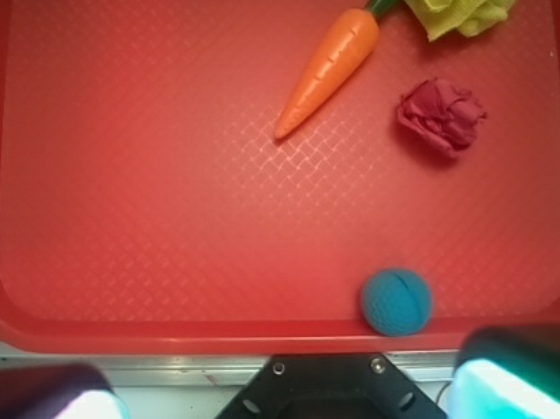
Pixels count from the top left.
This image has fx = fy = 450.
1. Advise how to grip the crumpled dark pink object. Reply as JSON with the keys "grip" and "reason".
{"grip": "gentle pinch from the sides", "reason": "it looks crumpled and could be squashed"}
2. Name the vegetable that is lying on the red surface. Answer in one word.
Carrot
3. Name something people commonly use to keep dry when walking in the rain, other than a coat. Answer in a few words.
An umbrella
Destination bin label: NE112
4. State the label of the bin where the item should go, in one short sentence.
The item should go in the bin labelled NE112.
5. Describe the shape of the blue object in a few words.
Round, like a ball
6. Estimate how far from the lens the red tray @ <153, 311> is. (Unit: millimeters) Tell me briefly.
The red tray @ <153, 311> lies at roughly 285 millimetres from the camera.
